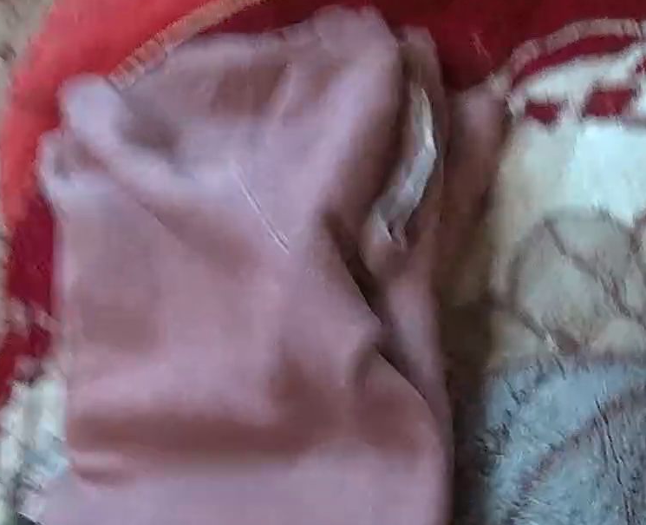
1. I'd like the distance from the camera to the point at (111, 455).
Maybe 0.165 m.
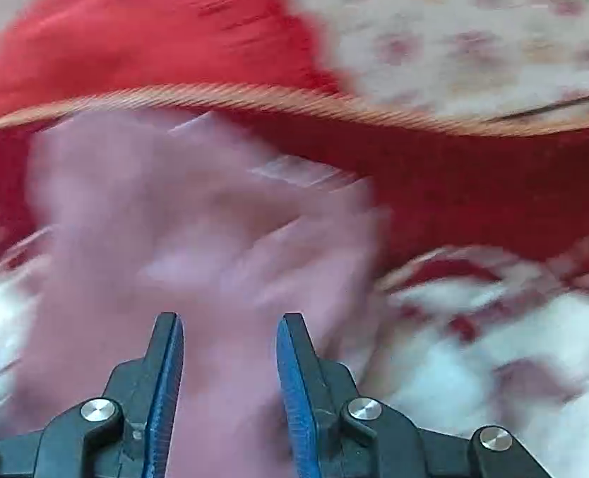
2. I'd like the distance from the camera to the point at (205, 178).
Maybe 0.240 m.
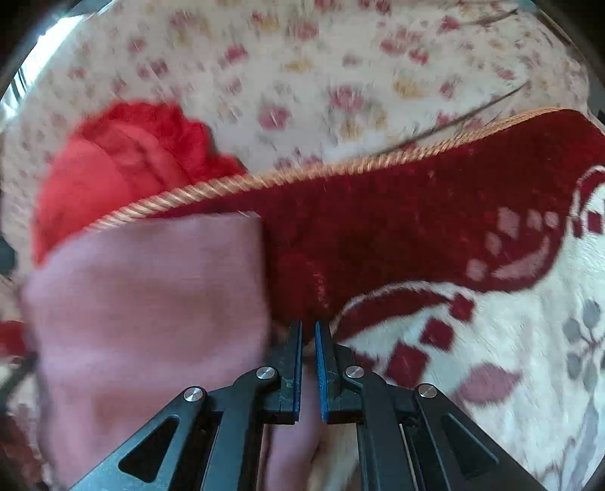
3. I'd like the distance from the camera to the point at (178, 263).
Maybe 0.112 m.
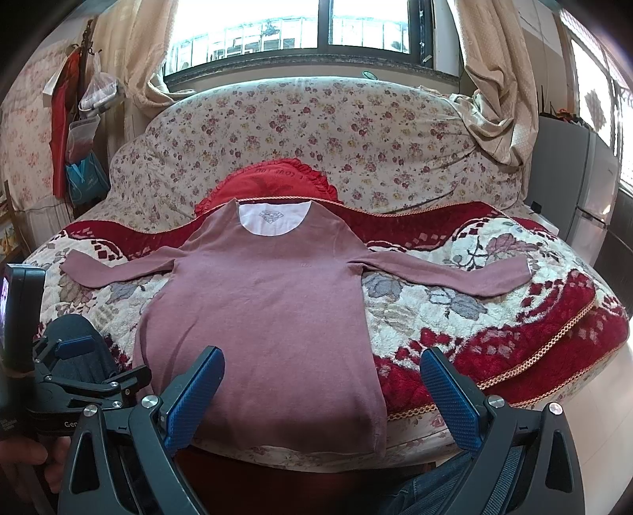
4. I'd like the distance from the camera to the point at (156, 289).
Maybe 0.411 m.
